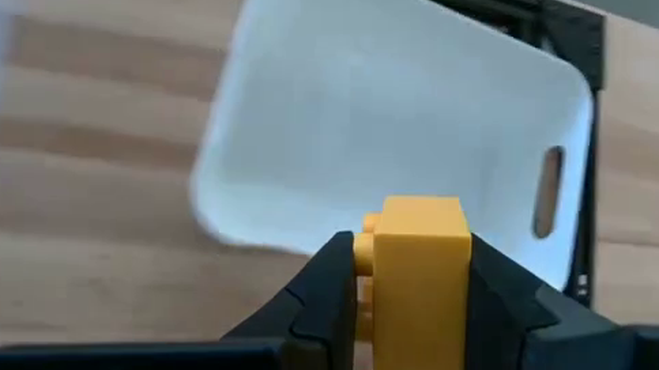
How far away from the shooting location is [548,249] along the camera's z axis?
10.17 inches

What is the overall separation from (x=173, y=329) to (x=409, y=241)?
0.692 feet

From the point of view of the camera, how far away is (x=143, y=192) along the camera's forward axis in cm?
25.7

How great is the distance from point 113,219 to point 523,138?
26.1 centimetres

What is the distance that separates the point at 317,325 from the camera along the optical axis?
6.4cm

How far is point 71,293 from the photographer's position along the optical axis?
0.800 ft

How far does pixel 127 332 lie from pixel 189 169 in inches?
3.76

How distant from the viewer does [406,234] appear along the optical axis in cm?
8.5

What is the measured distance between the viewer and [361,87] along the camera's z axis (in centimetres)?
29.1

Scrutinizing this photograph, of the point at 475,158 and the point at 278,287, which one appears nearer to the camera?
the point at 278,287

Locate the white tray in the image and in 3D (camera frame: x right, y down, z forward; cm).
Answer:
(390,132), at (4.1, -3.6, 29.7)

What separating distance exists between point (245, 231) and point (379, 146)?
0.10 metres

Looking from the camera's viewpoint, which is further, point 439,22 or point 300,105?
point 300,105

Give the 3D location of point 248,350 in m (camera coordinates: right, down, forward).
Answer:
(-0.007, 0.013, 0.037)

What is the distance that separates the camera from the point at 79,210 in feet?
0.81

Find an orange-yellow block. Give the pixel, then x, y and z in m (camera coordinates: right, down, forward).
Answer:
[421, 284], at (0.018, 0.020, 0.086)

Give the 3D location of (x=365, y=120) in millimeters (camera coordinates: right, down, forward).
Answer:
(25, -43, 293)

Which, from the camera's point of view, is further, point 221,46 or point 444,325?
point 221,46

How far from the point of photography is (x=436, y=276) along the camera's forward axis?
85mm
